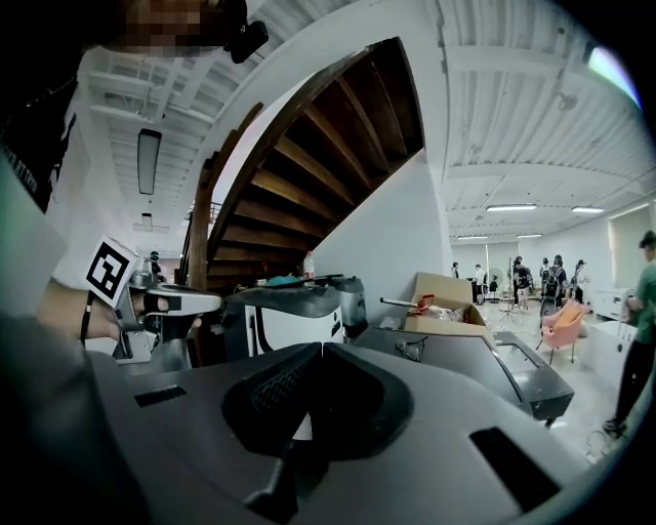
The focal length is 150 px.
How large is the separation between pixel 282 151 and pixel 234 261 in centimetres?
132.3

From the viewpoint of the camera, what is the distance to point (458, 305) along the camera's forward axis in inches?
44.91

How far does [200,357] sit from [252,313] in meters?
1.116

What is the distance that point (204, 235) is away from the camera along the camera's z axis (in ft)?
3.890

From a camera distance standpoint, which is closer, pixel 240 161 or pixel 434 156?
pixel 240 161

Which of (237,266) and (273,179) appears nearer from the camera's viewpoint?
(273,179)

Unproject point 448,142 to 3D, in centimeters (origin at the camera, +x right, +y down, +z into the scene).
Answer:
(117.3, -119.9, 103.4)

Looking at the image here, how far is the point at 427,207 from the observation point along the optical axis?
56.66 inches

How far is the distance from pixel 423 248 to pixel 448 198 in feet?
7.517

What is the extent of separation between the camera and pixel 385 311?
5.426ft

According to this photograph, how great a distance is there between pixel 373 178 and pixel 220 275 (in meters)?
2.020

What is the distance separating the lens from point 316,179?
118.8 centimetres

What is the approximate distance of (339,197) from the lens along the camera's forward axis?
151.3cm

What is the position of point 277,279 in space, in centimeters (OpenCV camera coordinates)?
(-33.1, 9.5, 97.6)

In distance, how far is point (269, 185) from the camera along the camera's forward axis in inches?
40.06

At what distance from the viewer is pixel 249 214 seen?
1.122 metres

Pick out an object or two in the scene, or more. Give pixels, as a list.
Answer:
- dark appliance (462, 359)
